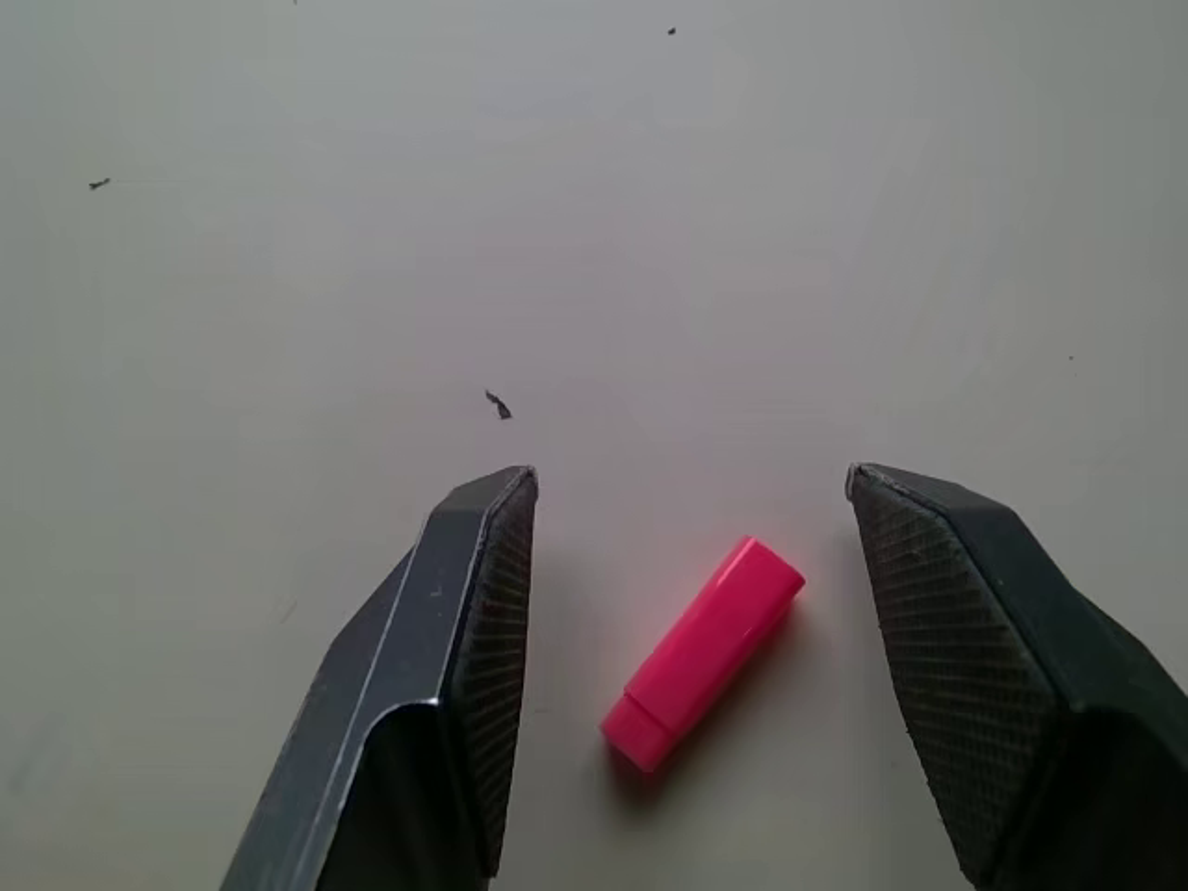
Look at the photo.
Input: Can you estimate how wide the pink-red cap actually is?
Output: 1.1 centimeters.
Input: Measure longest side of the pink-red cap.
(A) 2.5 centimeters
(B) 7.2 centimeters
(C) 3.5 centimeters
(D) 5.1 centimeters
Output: (C)
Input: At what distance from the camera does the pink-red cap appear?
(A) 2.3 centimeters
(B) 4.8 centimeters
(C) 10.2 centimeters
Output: (C)
